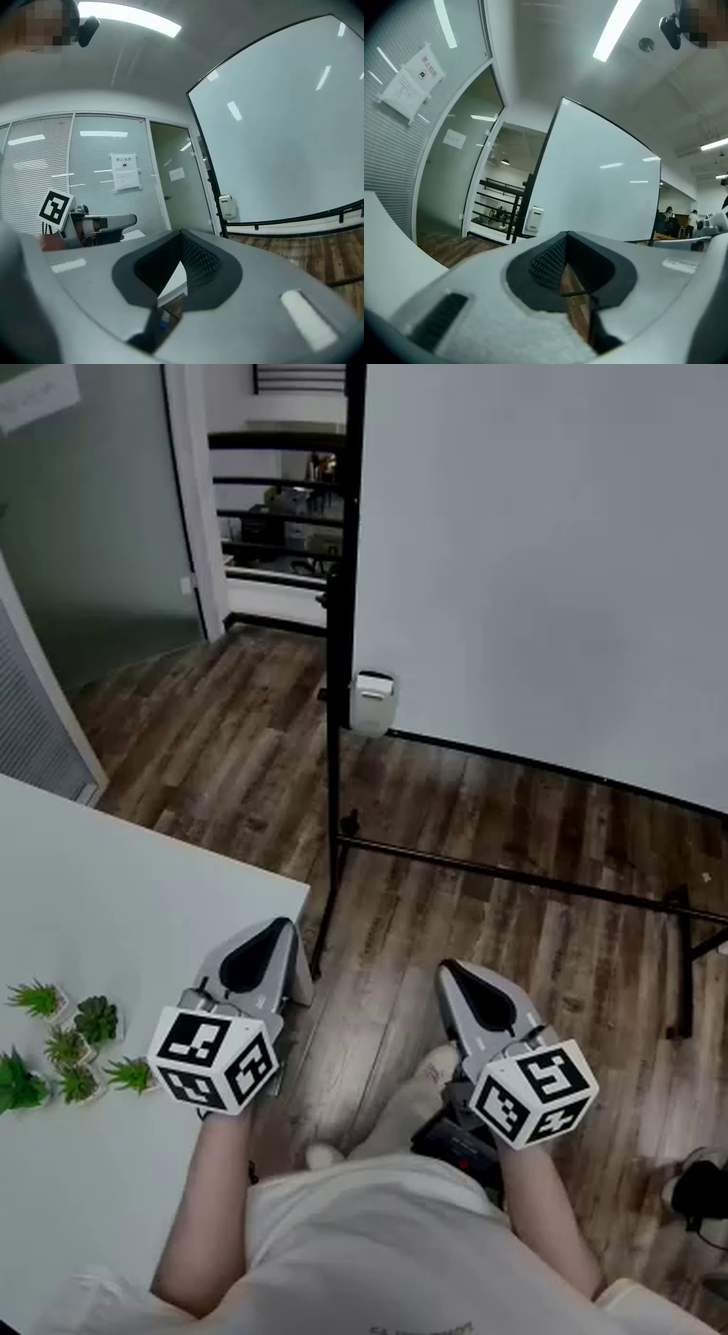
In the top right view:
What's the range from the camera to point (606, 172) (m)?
about 0.639 m
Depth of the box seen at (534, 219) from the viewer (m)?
about 0.492 m
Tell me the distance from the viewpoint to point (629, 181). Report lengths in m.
about 0.673 m
